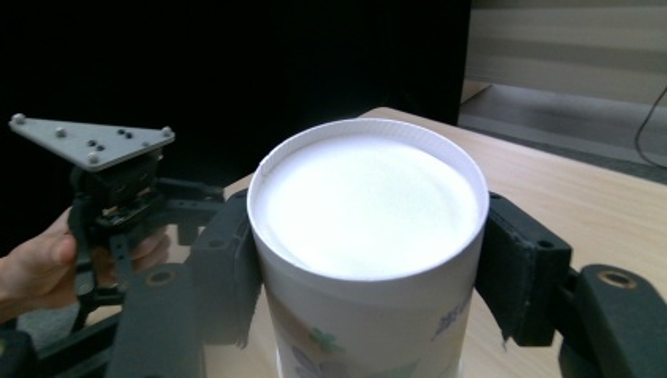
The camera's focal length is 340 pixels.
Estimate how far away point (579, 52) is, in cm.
140.6
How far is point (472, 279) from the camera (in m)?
0.080
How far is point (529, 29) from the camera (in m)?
1.489
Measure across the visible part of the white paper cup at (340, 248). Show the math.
Actual span ~ 4.6 cm
Edges: (258, 248), (479, 248)
Span in the image = 479 - 258 = 221 px
